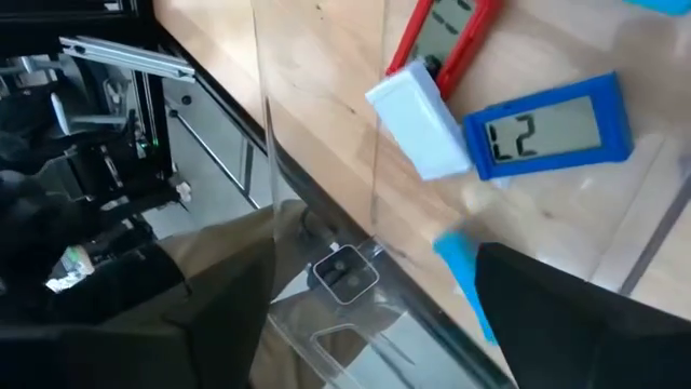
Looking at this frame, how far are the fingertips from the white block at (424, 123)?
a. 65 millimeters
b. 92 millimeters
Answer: b
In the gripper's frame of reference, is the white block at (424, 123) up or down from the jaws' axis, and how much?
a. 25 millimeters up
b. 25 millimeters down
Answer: a
